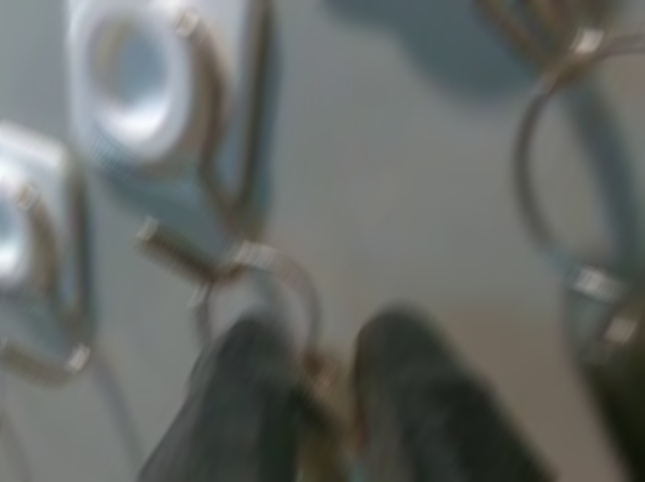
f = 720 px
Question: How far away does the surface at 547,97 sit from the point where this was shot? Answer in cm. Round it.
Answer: approximately 9 cm

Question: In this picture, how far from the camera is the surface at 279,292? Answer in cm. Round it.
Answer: approximately 13 cm

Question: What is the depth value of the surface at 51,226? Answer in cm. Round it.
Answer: approximately 16 cm

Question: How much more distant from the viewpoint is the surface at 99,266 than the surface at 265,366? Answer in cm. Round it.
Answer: approximately 8 cm

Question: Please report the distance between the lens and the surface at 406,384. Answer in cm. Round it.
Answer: approximately 8 cm

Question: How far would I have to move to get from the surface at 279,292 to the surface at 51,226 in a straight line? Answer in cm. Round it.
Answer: approximately 6 cm

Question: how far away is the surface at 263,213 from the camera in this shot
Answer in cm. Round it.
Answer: approximately 13 cm

